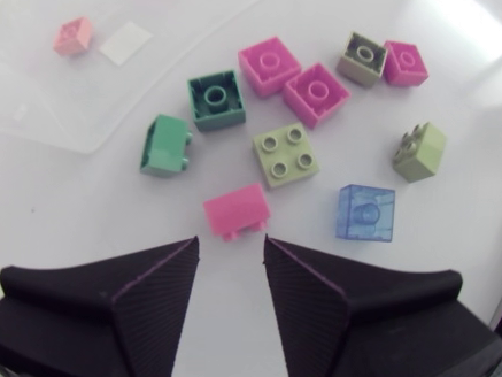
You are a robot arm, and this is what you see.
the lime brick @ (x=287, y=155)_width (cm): 3.2
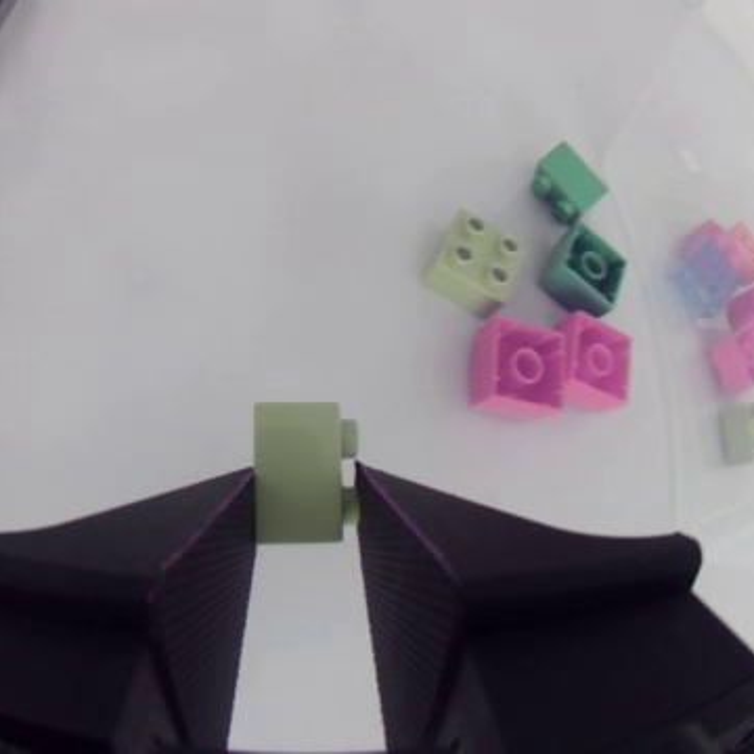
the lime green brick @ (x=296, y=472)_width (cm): 1.8
